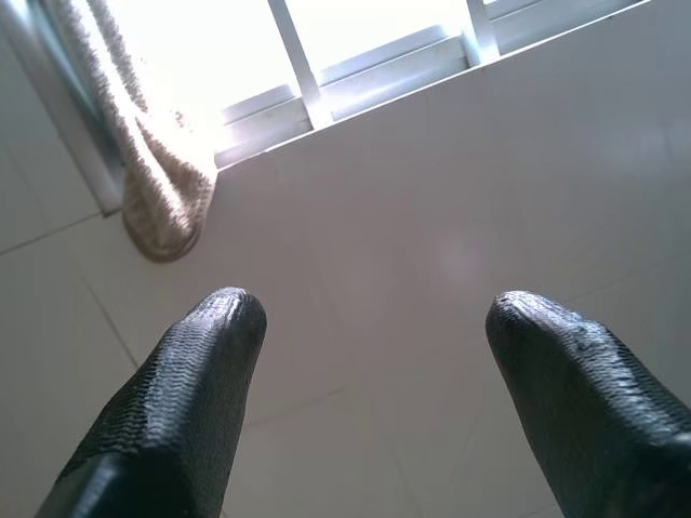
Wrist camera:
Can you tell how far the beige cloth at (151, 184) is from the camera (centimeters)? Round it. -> 32 centimeters
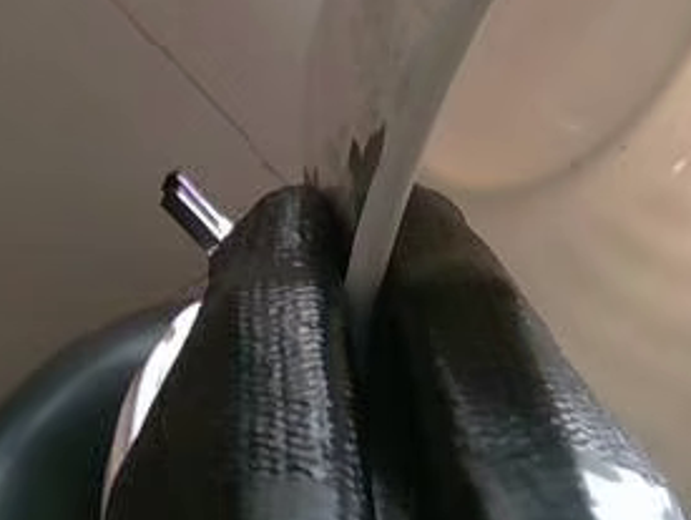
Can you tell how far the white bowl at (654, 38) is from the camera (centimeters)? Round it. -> 17 centimeters
